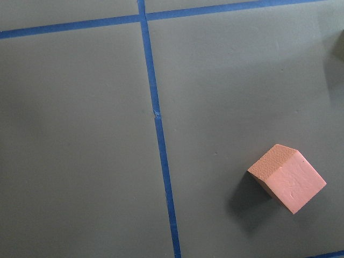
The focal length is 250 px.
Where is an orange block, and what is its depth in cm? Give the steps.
Position in the image: (287, 178)
Edges: (270, 193), (305, 159)
Size in the image = sqrt((305 - 270)^2 + (193 - 159)^2) = 49 px
Physical size ≈ 6.2 cm
Depth = focal length * physical size / size in the image = 250 * 6.2 / 49 = 31.6 cm
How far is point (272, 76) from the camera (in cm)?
36.2
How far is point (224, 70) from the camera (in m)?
0.35
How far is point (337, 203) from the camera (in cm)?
38.6
